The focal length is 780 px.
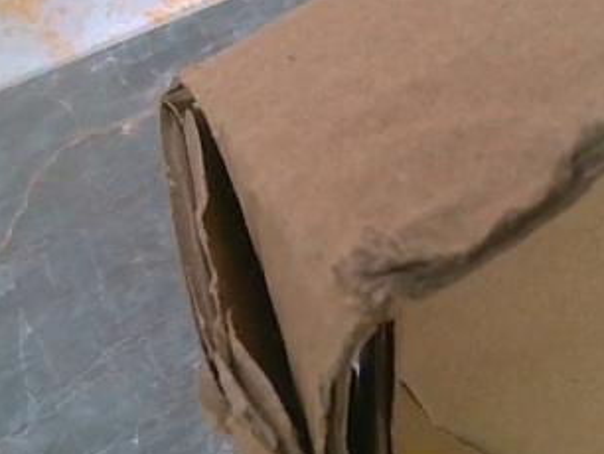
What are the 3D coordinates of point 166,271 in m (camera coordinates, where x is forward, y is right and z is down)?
(0.285, -0.048, 0.016)

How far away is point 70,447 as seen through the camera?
0.864ft

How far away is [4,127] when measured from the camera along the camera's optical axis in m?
0.363

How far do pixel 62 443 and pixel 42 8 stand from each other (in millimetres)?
212

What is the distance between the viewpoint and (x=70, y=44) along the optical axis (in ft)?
1.266

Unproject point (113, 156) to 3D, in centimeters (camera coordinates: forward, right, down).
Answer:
(32.6, -7.7, -2.9)

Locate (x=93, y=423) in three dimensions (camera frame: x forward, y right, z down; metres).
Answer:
(0.265, -0.069, 0.066)

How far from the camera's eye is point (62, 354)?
0.284 meters

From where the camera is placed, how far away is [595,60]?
0.188 feet

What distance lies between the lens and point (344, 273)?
0.173 ft

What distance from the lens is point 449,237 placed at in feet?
0.170

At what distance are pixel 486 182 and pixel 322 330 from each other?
1.5 cm

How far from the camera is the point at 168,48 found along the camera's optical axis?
1.143 ft

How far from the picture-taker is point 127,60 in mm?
355
